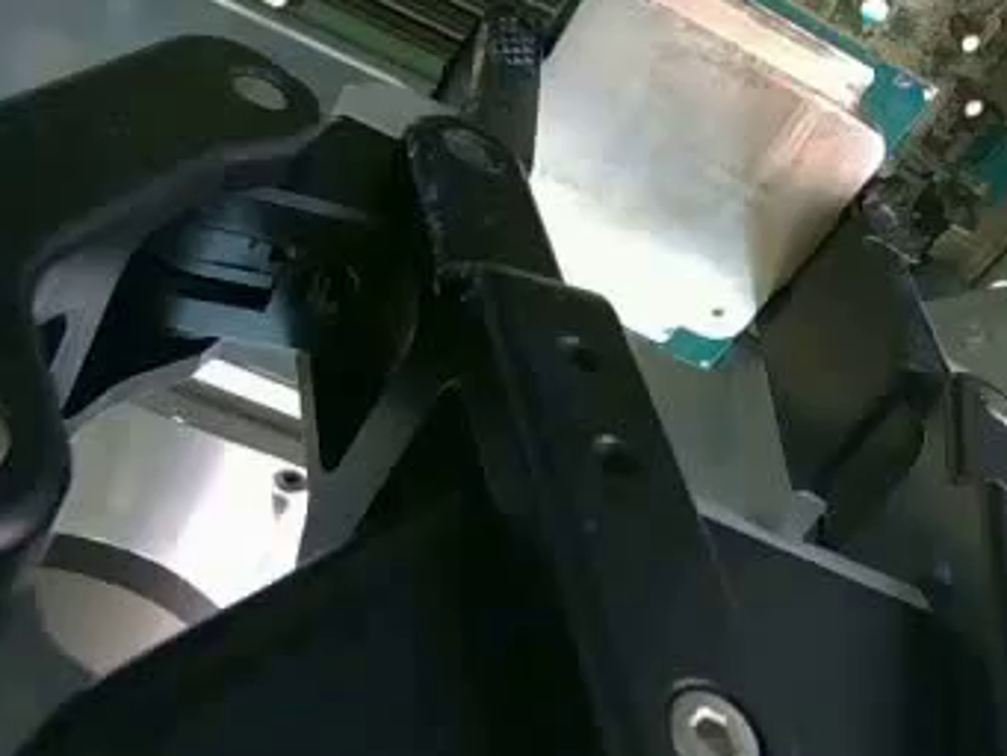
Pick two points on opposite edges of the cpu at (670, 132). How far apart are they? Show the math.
Real size ≈ 4.2 cm
Opposite edges: (556, 41), (814, 247)
Size in the image = √((814 - 556)² + (247 - 41)²) = 330 px
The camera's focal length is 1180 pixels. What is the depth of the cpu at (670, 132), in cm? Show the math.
Depth = focal length × real size / size in the image = 1180 × 4.2 / 330 = 15.0 cm
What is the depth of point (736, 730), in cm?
6.4
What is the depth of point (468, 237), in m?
0.098
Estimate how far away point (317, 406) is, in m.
0.108
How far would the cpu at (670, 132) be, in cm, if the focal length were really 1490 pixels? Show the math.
Depth = focal length × real size / size in the image = 1490 × 4.2 / 330 = 19.0 cm
